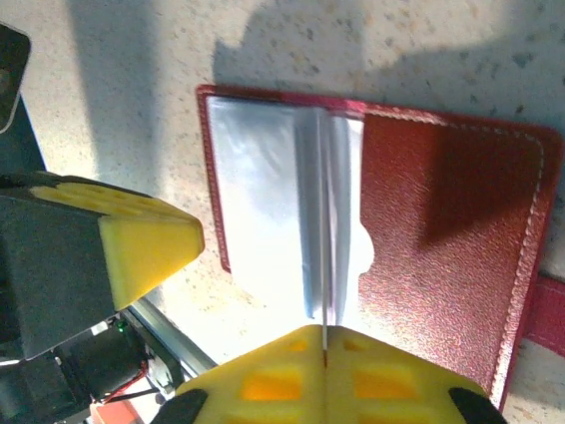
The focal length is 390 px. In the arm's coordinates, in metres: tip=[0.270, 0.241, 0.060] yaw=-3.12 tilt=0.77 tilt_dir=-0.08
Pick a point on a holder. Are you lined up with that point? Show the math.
Holder: pixel (449, 217)
Where the gripper would land, going straight down: (427, 269)
Offset right in the image ≈ 0.005 m
Offset up in the image ≈ 0.019 m
Image right, in the arm's axes = (cos(yaw), sin(yaw)) = (cos(-3.12), sin(-3.12)) = (-1.000, -0.022)
Image up, in the arm's axes = (-sin(yaw), cos(yaw)) = (0.022, -1.000)
Move = offset right · image right + offset up · image up = 0.005 · (-1.000, -0.022) + 0.019 · (0.022, -1.000) = (-0.005, -0.019) m
New position = tip + move = (0.270, 0.241) + (-0.005, -0.019) = (0.265, 0.222) m
Length of the move = √((-0.005)² + (-0.019)²) = 0.01965 m
Lined up (within 0.02 m)? 0.01965 < 0.02, so yes
